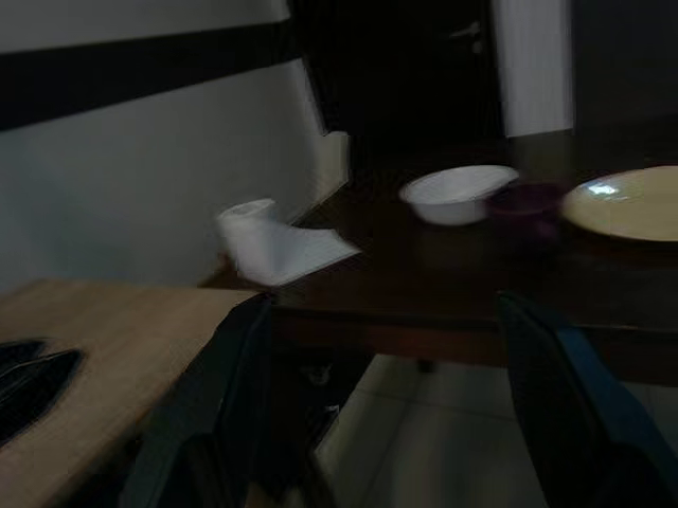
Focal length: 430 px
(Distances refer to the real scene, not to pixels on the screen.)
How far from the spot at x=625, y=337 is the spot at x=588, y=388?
Just about 13.3 inches.

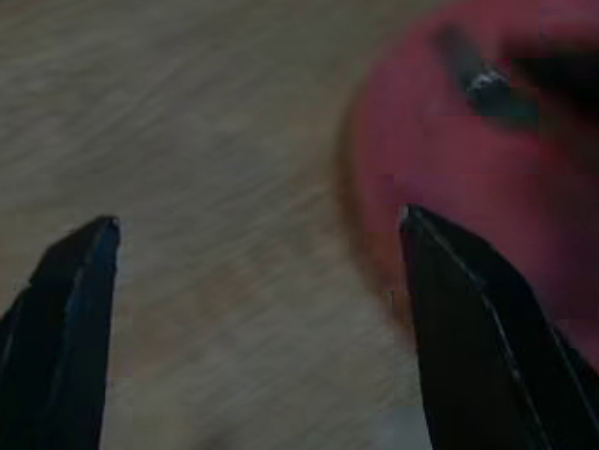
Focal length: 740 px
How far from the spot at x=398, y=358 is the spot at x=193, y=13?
Just about 6.8 inches.

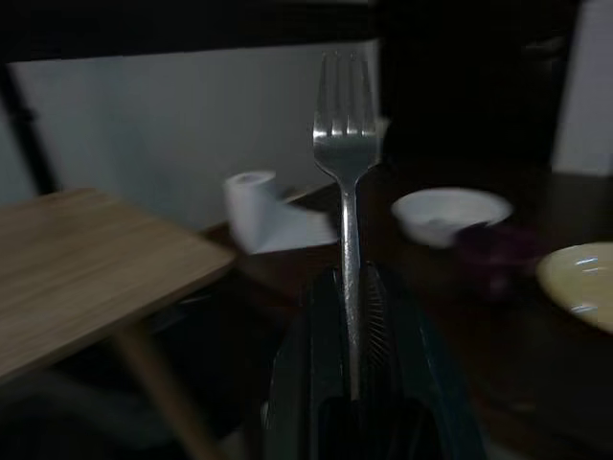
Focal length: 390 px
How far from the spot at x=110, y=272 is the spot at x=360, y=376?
Just about 18.9 inches.

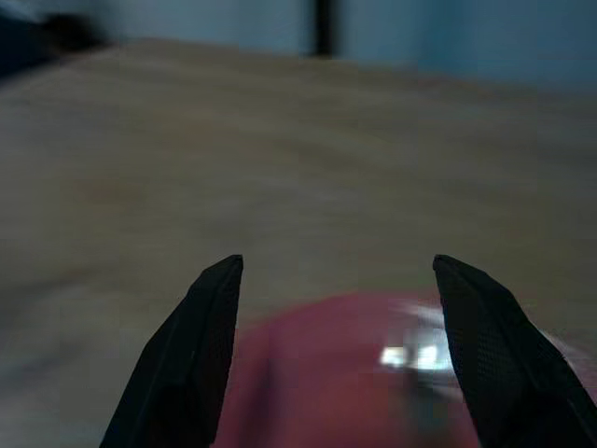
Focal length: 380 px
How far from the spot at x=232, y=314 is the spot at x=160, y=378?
Just about 1.2 inches.

